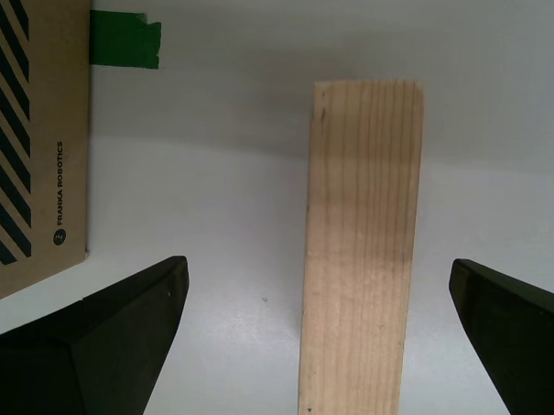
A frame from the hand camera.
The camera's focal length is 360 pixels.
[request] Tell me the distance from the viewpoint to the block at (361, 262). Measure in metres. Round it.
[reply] 0.11 m
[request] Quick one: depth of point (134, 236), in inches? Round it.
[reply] 9 in
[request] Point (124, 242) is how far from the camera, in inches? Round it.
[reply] 9 in
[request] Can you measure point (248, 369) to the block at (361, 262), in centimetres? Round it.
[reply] 14 cm
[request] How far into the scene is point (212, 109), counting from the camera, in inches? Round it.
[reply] 8 in
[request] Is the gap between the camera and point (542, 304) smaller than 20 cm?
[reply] yes
